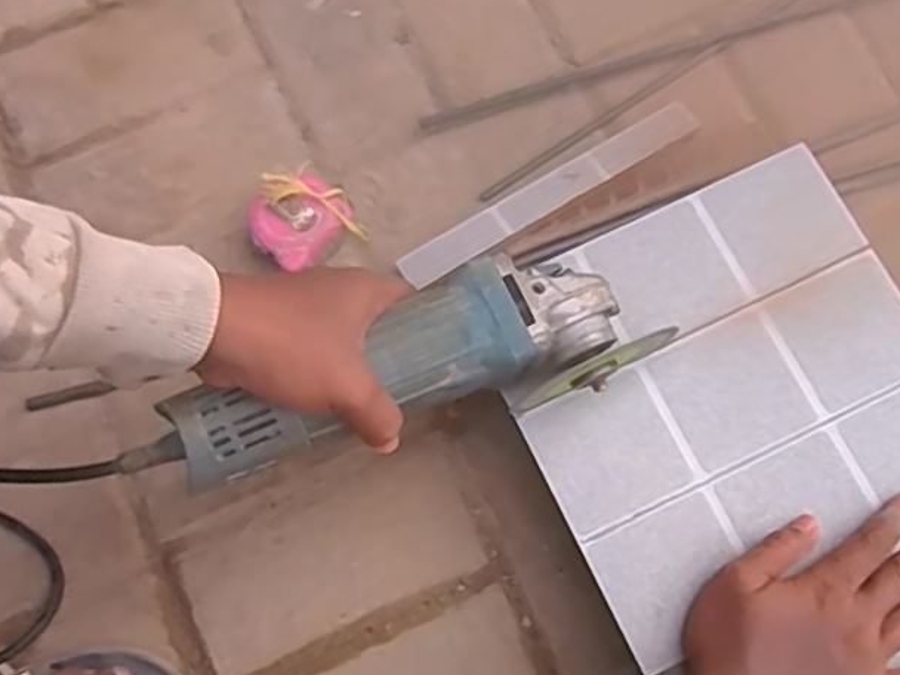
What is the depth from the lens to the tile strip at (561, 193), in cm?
62.0
